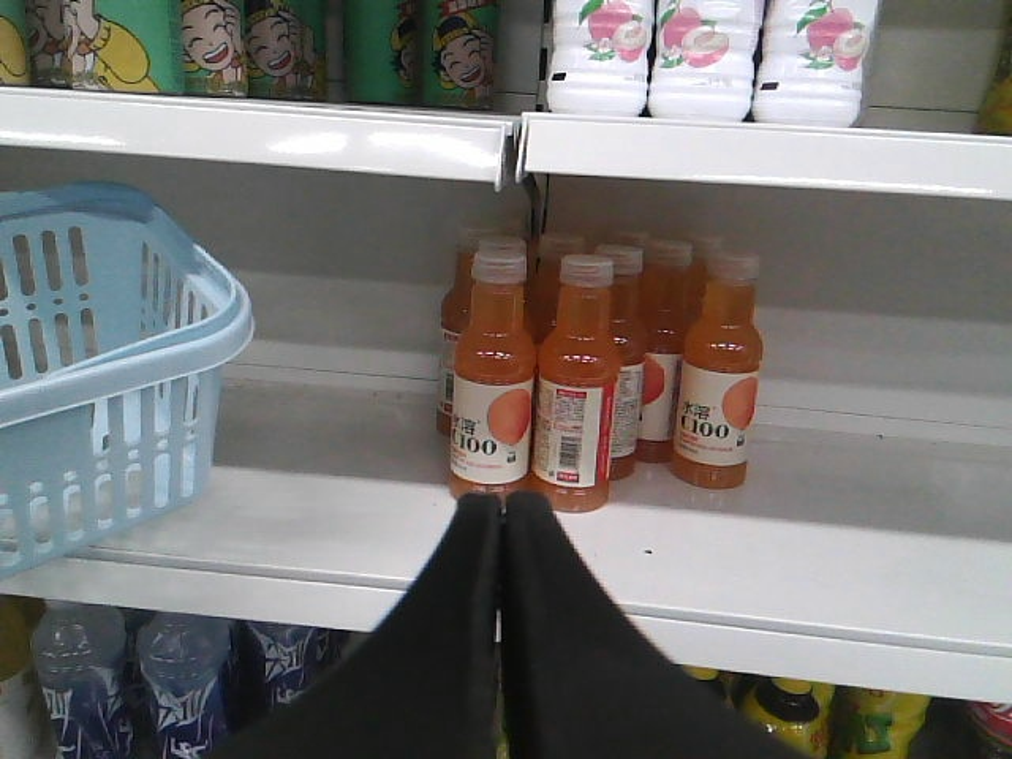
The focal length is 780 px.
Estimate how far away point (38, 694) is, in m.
0.722
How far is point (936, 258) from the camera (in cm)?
74.8
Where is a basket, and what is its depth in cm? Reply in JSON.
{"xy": [124, 320], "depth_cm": 59.3}
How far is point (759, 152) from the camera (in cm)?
39.7
